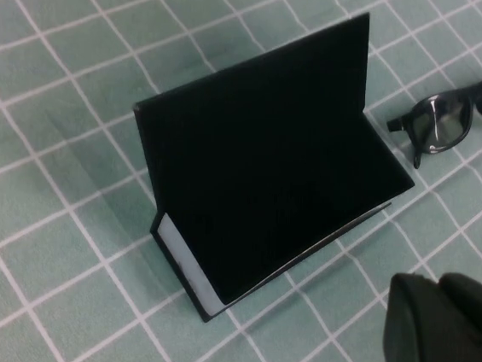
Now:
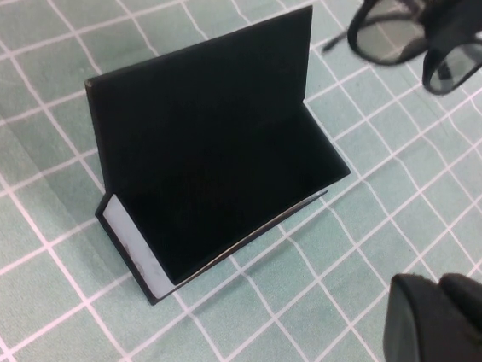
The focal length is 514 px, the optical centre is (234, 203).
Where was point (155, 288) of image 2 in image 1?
[208, 305]
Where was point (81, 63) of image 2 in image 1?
[139, 82]
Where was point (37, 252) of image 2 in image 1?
[94, 268]
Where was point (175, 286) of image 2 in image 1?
[227, 305]
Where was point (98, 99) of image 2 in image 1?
[146, 123]
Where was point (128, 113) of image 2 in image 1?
[176, 134]
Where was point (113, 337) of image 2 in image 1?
[167, 354]
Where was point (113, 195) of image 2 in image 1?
[165, 214]
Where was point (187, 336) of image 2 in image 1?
[240, 355]
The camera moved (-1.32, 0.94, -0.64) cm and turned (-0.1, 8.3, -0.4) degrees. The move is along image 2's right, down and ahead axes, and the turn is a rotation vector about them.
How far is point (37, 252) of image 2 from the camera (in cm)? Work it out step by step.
Match in image 1: (94, 268)
Lens distortion: small
Without the rotation = (94, 268) rotated by (0.1, -8.3, 0.4) degrees = (10, 269)
Shift in x = 10 − 37 = -27 px
Pixels from centre = 10 − 234 = -224 px
Depth = (focal length × move right − pixels from centre × move ahead) / shift = (514 × (-1.32) − (-224) × (-0.64)) / (-27) = (-678.48 − 143.36) / (-27) = -821.84 / (-27) = 30.4 cm
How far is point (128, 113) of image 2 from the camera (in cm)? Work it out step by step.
Match in image 1: (176, 134)
Lens distortion: small
Without the rotation = (176, 134) rotated by (0.1, -8.3, 0.4) degrees = (99, 130)
Shift in x = 99 − 128 = -29 px
Pixels from centre = 99 − 234 = -135 px
Depth = (focal length × move right − pixels from centre × move ahead) / shift = (514 × (-1.32) − (-135) × (-0.64)) / (-29) = (-678.48 − 86.4) / (-29) = -764.88 / (-29) = 26.4 cm
